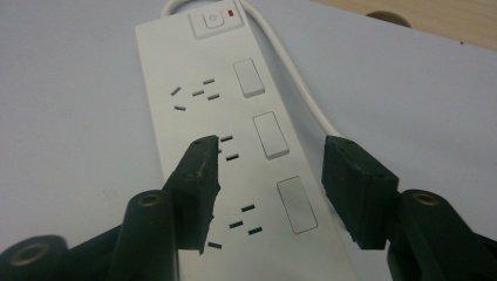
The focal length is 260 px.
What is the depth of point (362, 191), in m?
0.07
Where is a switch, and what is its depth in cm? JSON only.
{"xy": [249, 79], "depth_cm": 17.2}
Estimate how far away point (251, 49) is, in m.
0.18
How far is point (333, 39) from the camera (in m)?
0.21
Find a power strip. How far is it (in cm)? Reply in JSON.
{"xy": [273, 240], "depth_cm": 13.5}
